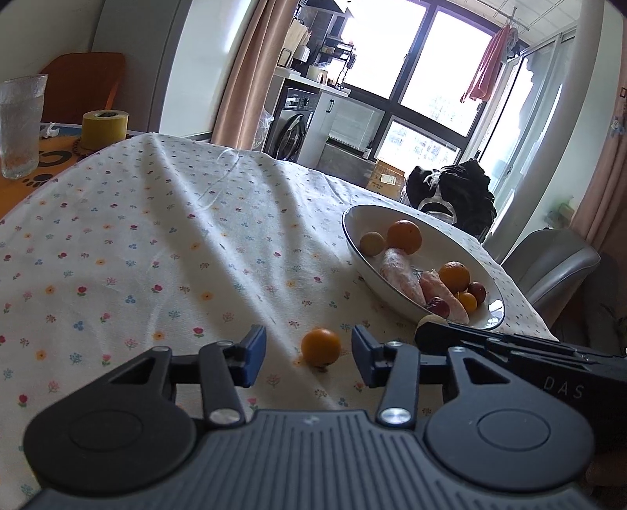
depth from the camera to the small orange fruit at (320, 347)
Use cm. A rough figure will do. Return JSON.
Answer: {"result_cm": 17}
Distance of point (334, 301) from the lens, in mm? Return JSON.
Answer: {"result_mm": 238}
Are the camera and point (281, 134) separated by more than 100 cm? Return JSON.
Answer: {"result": true}
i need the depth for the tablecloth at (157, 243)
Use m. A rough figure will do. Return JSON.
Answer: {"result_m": 0.22}
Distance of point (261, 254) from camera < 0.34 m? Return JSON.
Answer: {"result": true}
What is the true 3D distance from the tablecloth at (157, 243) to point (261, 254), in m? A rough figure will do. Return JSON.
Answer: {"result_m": 0.09}
